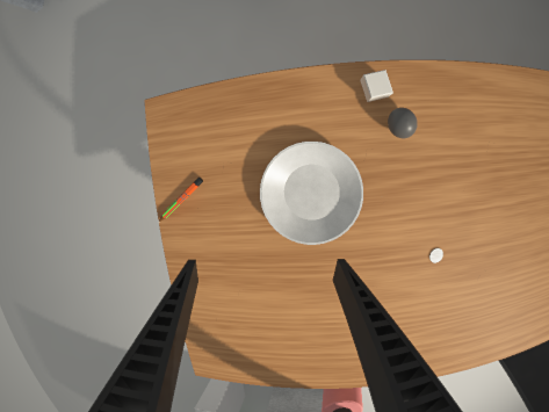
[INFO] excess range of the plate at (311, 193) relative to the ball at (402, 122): 0.077 m
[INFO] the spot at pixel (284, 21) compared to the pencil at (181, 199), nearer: the pencil at (181, 199)
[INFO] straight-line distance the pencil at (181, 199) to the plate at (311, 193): 0.207 m
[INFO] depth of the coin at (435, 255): 0.375 m
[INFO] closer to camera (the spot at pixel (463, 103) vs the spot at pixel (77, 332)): the spot at pixel (463, 103)
